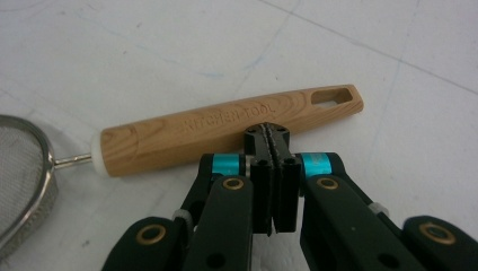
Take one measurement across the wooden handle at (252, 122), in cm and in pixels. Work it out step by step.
True span ≈ 11.5 cm
Edge pixels: (103, 154), (361, 99)
Span in the image = √((361 - 103)² + (154 - 99)²) = 264 px
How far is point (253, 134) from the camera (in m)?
0.09
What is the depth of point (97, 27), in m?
0.14
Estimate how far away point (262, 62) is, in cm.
13.1
